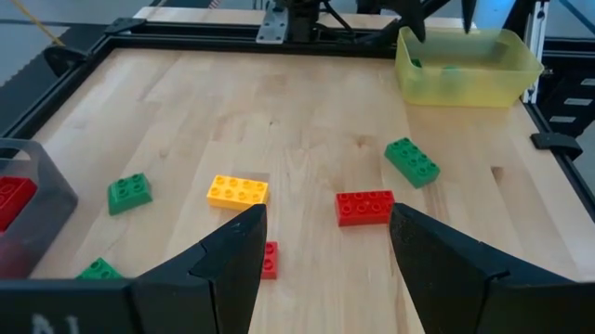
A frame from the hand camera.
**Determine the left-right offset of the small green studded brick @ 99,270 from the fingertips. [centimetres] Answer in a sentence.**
Taken left-right from the claw, the small green studded brick @ 99,270 is located 19.9cm to the left.

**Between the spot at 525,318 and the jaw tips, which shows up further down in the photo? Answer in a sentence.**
In the photo, the spot at 525,318 appears further down.

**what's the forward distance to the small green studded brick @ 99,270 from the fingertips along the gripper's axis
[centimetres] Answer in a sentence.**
The remaining forward travel before the fingers are even with the small green studded brick @ 99,270 is 13.4cm.

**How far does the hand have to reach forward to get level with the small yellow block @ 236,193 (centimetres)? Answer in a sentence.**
The gripper's remaining advance to be level with the small yellow block @ 236,193 is 21.2cm.

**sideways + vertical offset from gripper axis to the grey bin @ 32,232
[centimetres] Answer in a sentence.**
To center the grey bin @ 32,232 on the tool axis, the gripper moves 27.4cm to the left and 10.3cm down.

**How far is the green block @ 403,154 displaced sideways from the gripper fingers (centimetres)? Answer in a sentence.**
The lateral offset of the green block @ 403,154 from the gripper fingertips is 11.8cm to the right.

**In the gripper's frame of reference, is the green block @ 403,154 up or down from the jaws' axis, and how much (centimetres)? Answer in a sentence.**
For the arm to point straight at the green block @ 403,154, its up/down shift in the tool frame is 5.4cm down.

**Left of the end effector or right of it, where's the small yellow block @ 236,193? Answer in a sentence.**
Compared with the jaws, the small yellow block @ 236,193 is off to the left.

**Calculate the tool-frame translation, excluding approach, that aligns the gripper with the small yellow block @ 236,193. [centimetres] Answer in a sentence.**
The sideways and vertical offset from the gripper's axis to the small yellow block @ 236,193 is 8.2cm to the left and 8.5cm down.

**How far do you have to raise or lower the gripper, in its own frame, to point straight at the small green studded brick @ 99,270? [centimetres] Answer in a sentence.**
In the gripper's frame, the vertical correction needed to align with the small green studded brick @ 99,270 is 13.0cm down.

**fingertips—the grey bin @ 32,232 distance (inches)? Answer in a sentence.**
The grey bin @ 32,232 is located 13.1in from the end effector's fingertips.

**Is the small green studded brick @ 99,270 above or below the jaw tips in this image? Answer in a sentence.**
The small green studded brick @ 99,270 appears below the jaw tips in the image.

